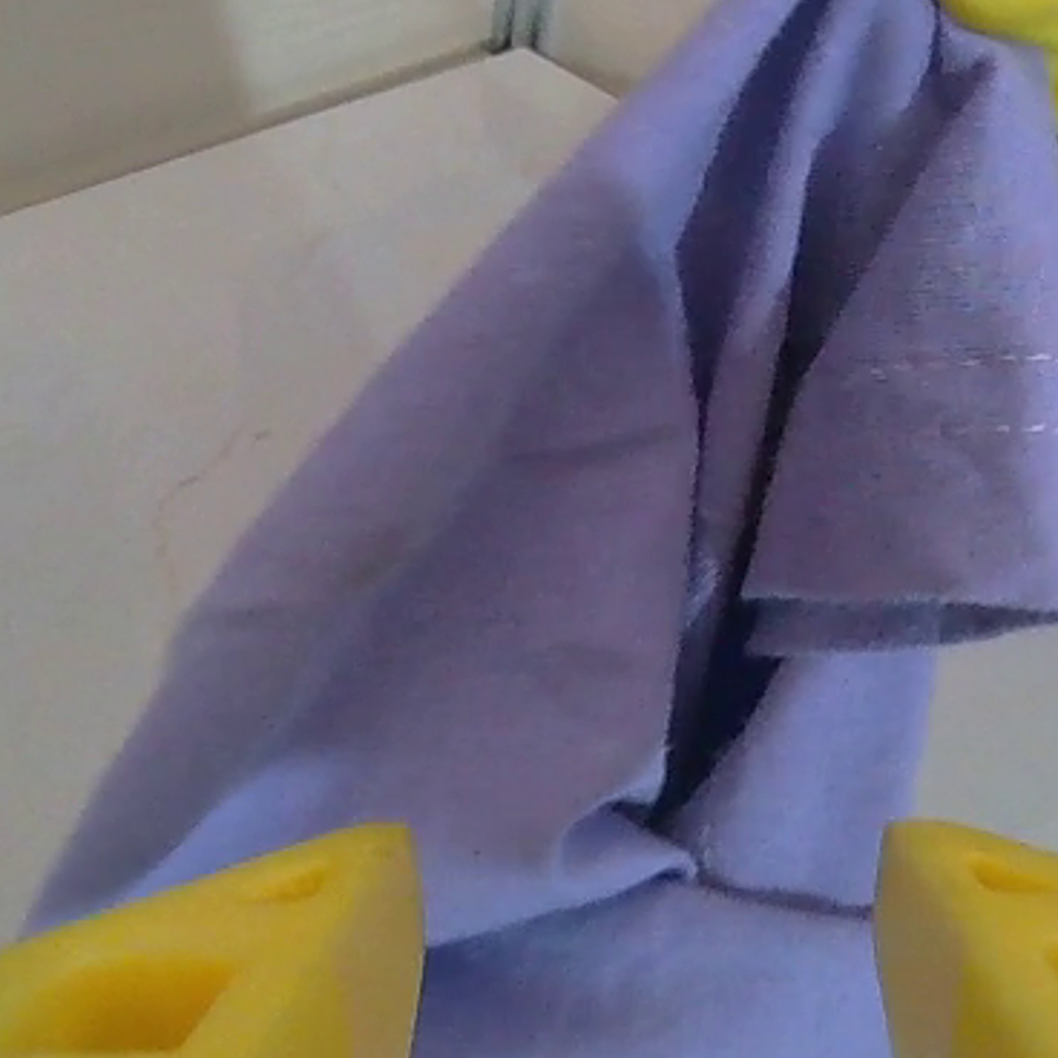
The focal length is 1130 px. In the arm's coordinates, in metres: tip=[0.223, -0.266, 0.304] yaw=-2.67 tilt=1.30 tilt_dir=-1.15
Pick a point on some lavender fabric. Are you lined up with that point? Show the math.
Lavender fabric: pixel (734, 309)
Where the gripper would land if lowered vertically: below the picture
Error right in the picture ≈ 0.005 m
Error up in the picture ≈ 0.047 m
Picture right, in the arm's axes = (cos(yaw), sin(yaw)) = (cos(-2.67), sin(-2.67)) = (-0.891, -0.454)
Picture up, in the arm's axes = (-sin(yaw), cos(yaw)) = (0.454, -0.891)
Move = error right × picture right + error up × picture up = 0.005 × (-0.891, -0.454) + 0.047 × (0.454, -0.891) = (0.017, -0.044) m
Target = tip + move = (0.223, -0.266) + (0.017, -0.044) = (0.240, -0.310) m
Distance to move = √(0.017² + (-0.044)²) = 0.047 m
Lined up (within 0.02 m)? 0.047 ≥ 0.02, so no
